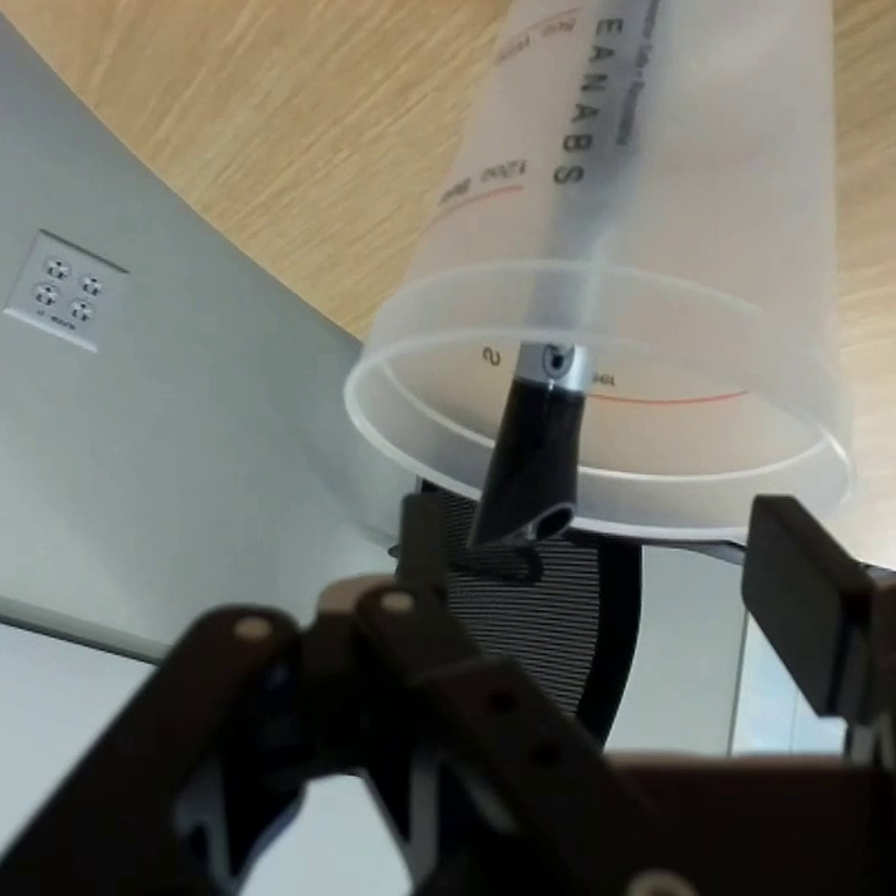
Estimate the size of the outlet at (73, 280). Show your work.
Physical span ≈ 11.9 cm
Edge pixels: (51, 332), (87, 251)
Apparent span = √((87 − 51)² + (332 − 251)²) = 89 px
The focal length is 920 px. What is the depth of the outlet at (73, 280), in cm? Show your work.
Distance from the camera = focal length × physical span / apparent span = 920 × 11.9 / 89 = 123.0 cm
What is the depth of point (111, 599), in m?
1.165
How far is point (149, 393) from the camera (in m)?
1.229
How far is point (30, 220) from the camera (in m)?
1.168
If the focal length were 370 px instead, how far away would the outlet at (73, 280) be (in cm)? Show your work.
Distance from the camera = focal length × physical span / apparent span = 370 × 11.9 / 89 = 49.5 cm
